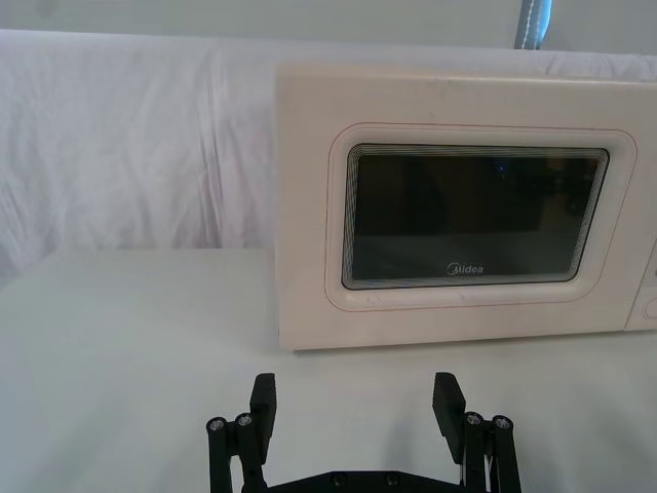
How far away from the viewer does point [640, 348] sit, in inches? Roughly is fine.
16 in
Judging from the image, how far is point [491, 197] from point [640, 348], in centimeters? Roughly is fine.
24 cm
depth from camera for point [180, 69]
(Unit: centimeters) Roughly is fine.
60 cm
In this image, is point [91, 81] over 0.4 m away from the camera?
yes
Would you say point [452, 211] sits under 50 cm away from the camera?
yes
